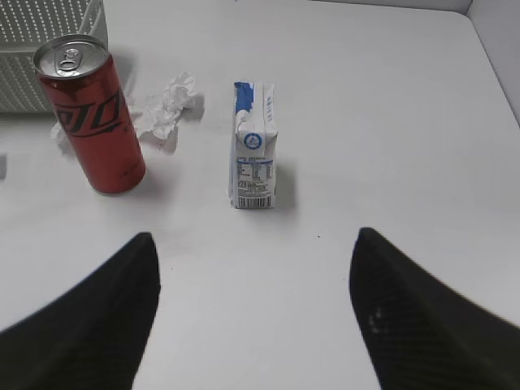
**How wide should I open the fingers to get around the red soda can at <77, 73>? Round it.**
2 in.

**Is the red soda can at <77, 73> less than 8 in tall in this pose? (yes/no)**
Yes.

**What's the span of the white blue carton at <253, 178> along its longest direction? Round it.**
5 in.

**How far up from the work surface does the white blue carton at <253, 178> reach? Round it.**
4 in.

